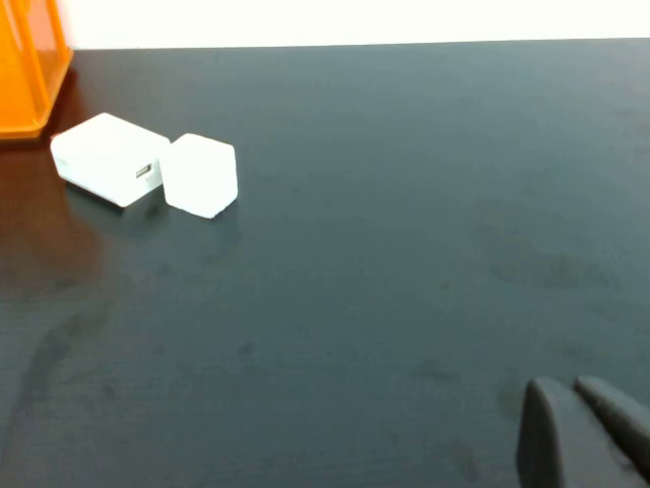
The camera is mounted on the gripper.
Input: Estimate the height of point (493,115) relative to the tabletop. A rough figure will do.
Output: It's 0cm up.
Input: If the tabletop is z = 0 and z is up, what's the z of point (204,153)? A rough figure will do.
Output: It's 3cm up.
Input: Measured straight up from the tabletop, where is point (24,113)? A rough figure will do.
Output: Its height is 2cm.
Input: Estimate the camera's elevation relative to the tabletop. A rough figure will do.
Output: The camera is at 22cm.
